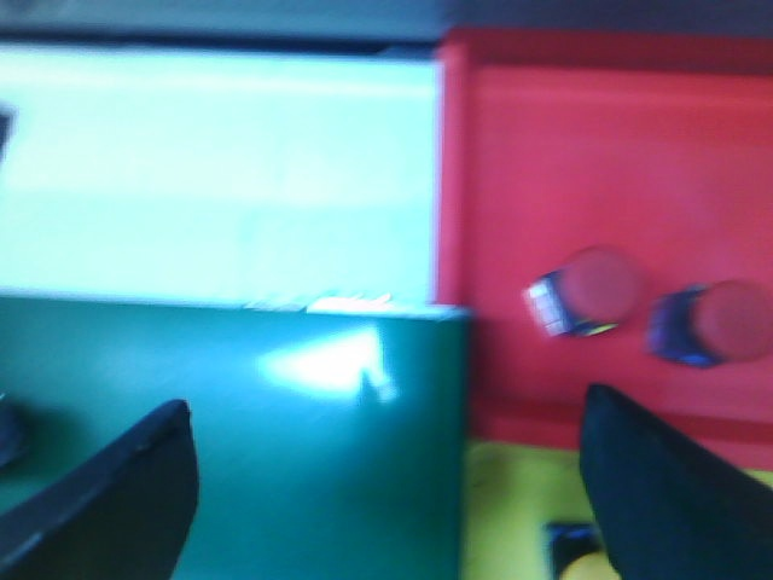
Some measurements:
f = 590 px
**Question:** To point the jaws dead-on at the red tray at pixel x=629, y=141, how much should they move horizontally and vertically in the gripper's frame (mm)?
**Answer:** Right by 148 millimetres, up by 19 millimetres.

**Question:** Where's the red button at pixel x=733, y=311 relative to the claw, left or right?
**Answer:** Right.

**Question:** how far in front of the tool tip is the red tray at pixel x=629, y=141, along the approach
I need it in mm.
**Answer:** 279 millimetres.

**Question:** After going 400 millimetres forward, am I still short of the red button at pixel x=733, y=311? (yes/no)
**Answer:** No.

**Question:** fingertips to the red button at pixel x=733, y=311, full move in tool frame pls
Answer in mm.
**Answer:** Right by 158 millimetres, down by 41 millimetres, forward by 157 millimetres.

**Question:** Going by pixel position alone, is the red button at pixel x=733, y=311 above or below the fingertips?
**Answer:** Above.

